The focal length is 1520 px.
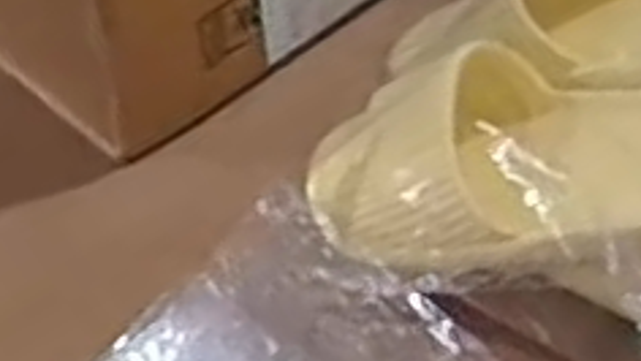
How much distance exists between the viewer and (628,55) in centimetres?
76.0

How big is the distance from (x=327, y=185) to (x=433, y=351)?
125 millimetres

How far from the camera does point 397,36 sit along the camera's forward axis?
863mm

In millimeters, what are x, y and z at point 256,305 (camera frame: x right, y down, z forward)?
(-29, 57, 697)

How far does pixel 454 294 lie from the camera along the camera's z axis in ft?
2.25

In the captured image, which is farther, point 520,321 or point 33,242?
point 33,242

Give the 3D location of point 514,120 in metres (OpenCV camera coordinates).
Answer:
(0.093, -0.029, 0.725)

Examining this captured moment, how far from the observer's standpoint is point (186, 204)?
0.82 meters

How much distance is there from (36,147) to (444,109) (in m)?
0.25

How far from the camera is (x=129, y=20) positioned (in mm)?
761

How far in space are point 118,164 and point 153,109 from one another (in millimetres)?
38

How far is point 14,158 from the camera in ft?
2.74

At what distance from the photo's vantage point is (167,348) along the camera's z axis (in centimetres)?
69.9

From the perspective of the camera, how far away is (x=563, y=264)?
2.207ft

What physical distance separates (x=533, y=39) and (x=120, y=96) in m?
0.22

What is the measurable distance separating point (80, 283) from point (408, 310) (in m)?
0.20

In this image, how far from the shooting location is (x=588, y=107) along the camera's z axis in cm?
71.5

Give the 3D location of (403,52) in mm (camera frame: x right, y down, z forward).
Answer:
(46, -71, 846)

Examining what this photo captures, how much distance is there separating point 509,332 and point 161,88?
23.3 centimetres
